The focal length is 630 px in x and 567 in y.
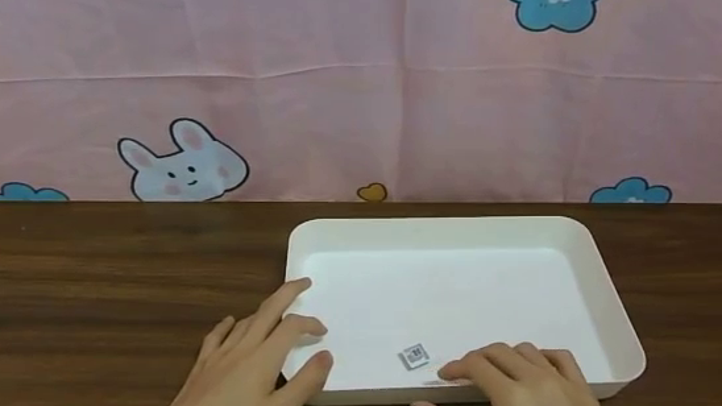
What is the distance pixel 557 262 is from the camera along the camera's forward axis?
568 millimetres

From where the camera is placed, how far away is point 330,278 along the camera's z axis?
1.831 feet

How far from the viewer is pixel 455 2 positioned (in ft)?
1.668

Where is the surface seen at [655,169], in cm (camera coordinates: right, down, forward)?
(29.7, -3.8, 63.1)

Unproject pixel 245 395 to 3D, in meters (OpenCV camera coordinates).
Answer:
(-0.076, 0.140, 0.422)

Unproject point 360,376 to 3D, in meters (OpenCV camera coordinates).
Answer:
(-0.001, 0.171, 0.567)

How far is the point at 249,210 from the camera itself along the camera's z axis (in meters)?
0.650

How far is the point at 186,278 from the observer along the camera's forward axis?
0.575 m

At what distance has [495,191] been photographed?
2.140 feet

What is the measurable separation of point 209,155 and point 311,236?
0.145 metres

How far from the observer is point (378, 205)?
2.182 ft

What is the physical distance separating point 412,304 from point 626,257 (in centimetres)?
21.3

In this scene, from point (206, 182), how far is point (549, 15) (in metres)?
0.368

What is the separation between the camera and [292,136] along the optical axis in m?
0.596

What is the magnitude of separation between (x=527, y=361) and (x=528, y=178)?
269mm

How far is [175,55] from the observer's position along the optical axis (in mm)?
530

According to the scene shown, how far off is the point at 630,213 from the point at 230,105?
1.382ft
